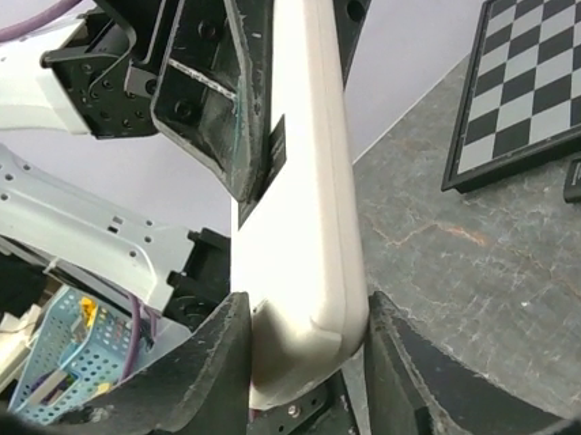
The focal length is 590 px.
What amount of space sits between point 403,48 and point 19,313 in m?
1.11

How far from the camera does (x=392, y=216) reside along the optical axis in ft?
1.99

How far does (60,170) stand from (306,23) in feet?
2.24

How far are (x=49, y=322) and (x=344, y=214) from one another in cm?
102.6

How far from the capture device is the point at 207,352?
0.332 ft

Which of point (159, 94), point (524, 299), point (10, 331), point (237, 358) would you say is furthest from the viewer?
point (10, 331)

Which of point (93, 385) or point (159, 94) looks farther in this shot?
point (93, 385)

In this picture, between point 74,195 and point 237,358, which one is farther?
point 74,195

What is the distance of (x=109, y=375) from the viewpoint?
85.1 cm

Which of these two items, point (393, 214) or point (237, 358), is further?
point (393, 214)

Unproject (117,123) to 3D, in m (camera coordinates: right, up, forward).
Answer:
(-0.101, 0.055, 0.352)

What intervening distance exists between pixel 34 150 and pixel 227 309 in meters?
0.72

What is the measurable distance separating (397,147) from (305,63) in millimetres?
539

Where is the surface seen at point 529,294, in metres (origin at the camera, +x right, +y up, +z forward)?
(0.170, -0.055, 0.408)

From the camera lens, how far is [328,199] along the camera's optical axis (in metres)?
0.14

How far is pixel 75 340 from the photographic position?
1.02 m

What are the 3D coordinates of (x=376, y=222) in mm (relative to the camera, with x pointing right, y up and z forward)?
(91, -5, 620)

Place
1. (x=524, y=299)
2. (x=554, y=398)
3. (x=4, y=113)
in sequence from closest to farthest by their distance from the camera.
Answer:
1. (x=554, y=398)
2. (x=4, y=113)
3. (x=524, y=299)

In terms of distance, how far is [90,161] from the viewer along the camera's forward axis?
783 mm

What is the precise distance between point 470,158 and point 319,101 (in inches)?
15.94

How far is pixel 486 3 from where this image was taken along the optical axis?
27.64 inches

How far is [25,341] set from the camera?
1334 mm

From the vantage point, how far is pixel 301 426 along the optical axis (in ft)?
1.63
